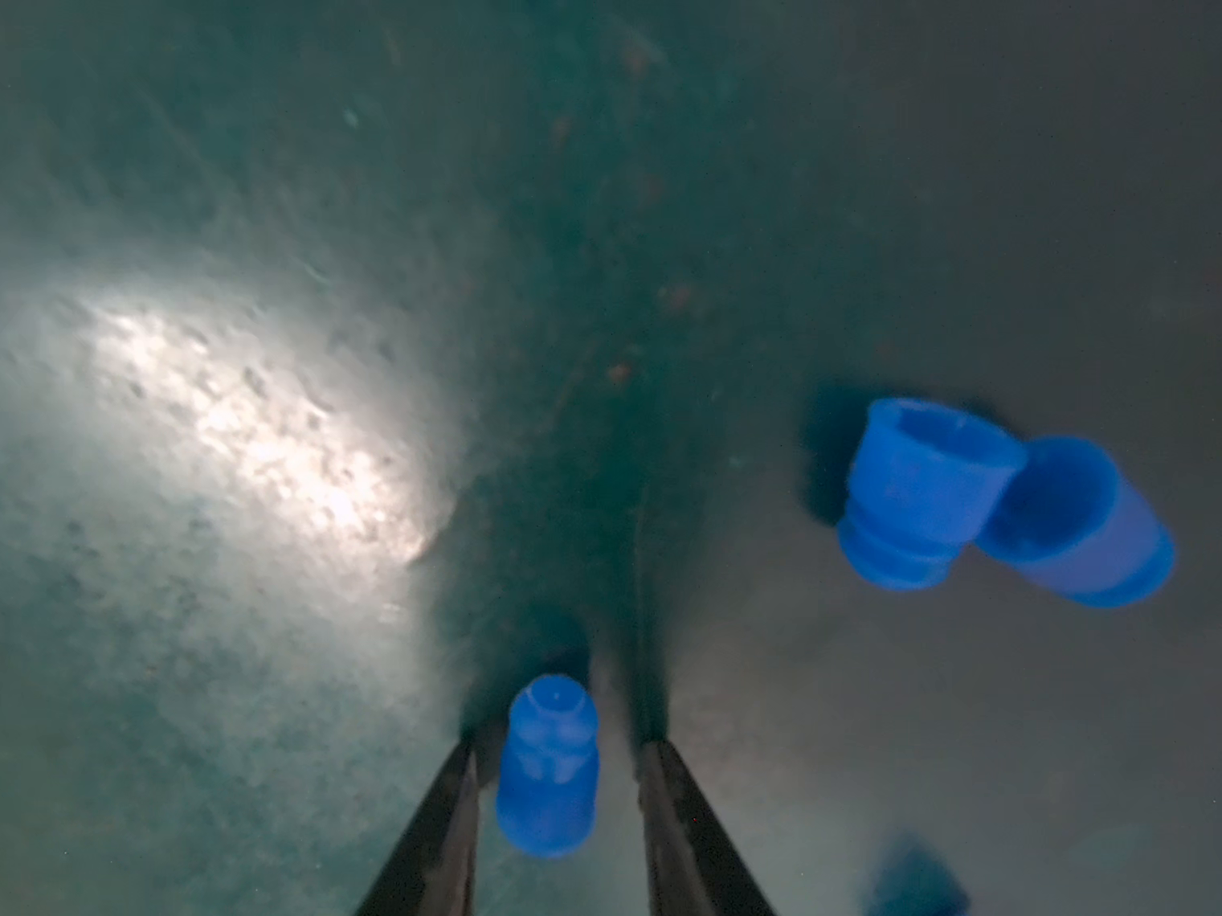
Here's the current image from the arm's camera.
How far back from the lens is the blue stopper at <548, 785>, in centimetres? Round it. 8
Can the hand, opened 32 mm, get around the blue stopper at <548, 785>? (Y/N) Y
